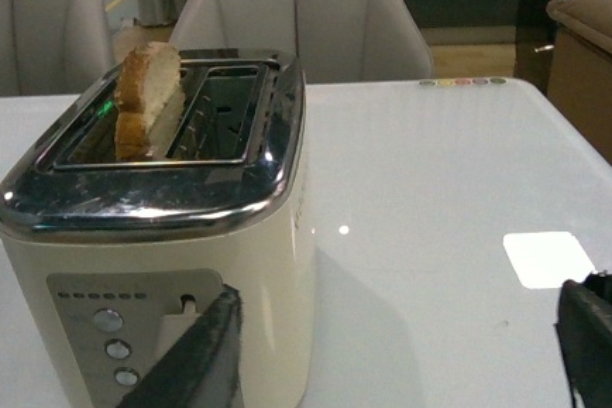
[request] Is the toaster near column 160, row 250 on the left or right of the gripper as seen in the photo?
[reply] left
[request] Along the gripper's pointing direction, would the toaster near column 160, row 250 lie beyond a 20 cm advance? (Y/N)
[reply] N
